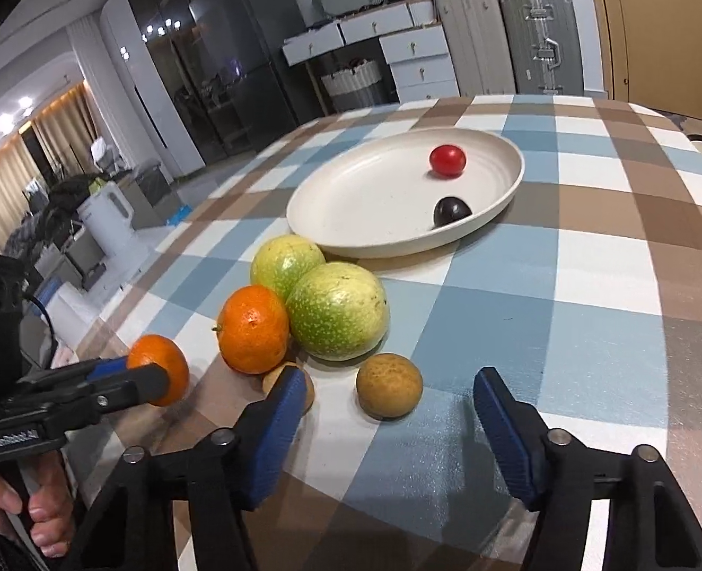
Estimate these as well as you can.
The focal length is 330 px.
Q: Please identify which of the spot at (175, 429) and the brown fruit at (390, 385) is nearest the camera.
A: The brown fruit at (390, 385) is the nearer one.
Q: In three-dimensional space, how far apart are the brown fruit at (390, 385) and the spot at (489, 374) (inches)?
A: The distance is about 1.5 inches.
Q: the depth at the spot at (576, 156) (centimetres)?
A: I'd estimate 23.9 centimetres.
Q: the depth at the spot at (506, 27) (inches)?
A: Approximately 41.1 inches.
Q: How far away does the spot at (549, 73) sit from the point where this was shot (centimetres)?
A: Its depth is about 108.1 centimetres.
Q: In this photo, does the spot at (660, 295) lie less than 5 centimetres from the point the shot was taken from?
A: no
